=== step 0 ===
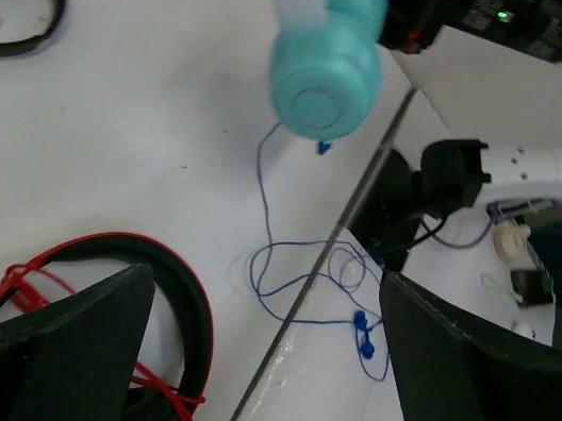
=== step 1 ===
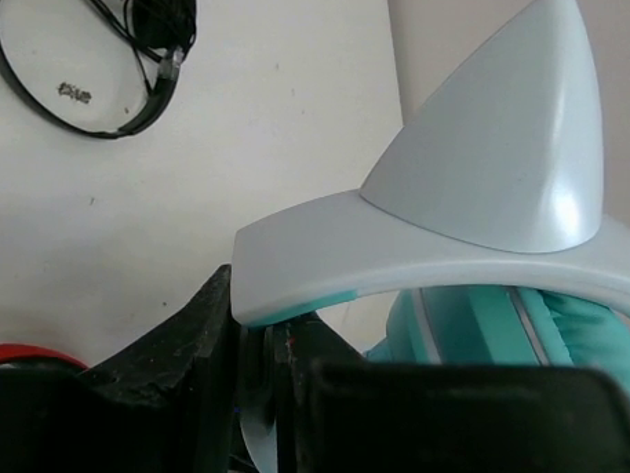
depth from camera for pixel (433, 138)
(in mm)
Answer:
107 millimeters
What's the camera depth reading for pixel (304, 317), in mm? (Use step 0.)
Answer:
464 millimeters
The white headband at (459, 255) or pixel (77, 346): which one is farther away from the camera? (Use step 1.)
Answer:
Pixel (77, 346)
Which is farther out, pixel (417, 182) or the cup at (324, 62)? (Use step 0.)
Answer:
Pixel (417, 182)
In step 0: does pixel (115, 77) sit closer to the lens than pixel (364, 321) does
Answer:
Yes
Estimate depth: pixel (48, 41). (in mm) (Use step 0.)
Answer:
373 millimeters
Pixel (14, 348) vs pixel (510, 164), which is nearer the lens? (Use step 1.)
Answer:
Pixel (510, 164)
